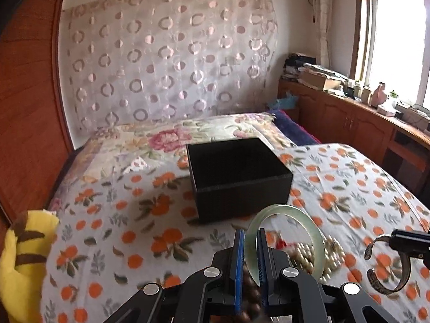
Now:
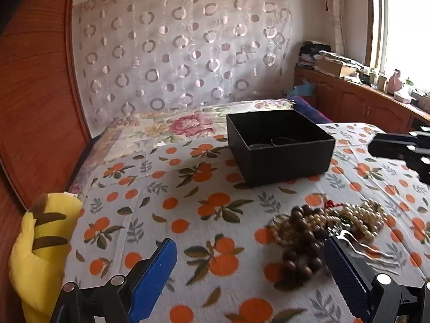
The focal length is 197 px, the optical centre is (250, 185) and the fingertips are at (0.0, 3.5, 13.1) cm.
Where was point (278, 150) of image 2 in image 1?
[227, 190]
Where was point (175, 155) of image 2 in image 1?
[139, 184]
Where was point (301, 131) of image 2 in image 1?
[261, 163]
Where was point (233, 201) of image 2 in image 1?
[185, 238]
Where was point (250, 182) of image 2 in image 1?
[202, 219]
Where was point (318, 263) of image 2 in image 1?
[257, 309]
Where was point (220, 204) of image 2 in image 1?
[172, 241]
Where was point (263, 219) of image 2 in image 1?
[210, 258]
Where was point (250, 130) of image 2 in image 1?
[207, 164]
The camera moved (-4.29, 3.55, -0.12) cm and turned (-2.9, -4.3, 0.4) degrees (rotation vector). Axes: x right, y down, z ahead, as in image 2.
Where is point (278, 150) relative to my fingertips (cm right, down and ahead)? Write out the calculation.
In image 1: (227, 190)
Lens distortion: small
With the camera's turn undone = (227, 190) rotated by (2.9, 4.3, -0.4) degrees = (242, 180)
Parallax in x = 242 - 278 = -36 px
Pixels from centre = 242 - 250 = -8 px
Depth = (focal length * move right - pixels from centre * move ahead) / parallax = (197 * (-4.29) - (-8) * (-0.12)) / (-36) = (-845.13 - 0.96) / (-36) = -846.09 / (-36) = 23.5 cm
Right of the camera = (x - centre x) * depth / focal length = (278 - 250) * 23.5 / 197 = 3.3 cm
Down from the camera = (y - centre y) * depth / focal length = (150 - 185) * 23.5 / 197 = -4.2 cm
From the fingertips = (right, down, depth) - fingertips = (3.3, -4.2, 23.5) - (0.0, 3.5, 13.1) = (3.3, -7.7, 10.4) cm
Would closing now pinch that exact spot? no
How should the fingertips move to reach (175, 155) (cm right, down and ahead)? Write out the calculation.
In image 1: (139, 184)
Lens distortion: too large to triangulate
Estimated depth ≈ 32.2 cm
Right of the camera ≈ -13.1 cm
Down from the camera ≈ -5.2 cm
From the fingertips = (right, down, depth) - fingertips = (-13.1, -5.2, 32.2) - (0.0, 3.5, 13.1) = (-13.1, -8.7, 19.1) cm
Would closing now pinch that exact spot? no
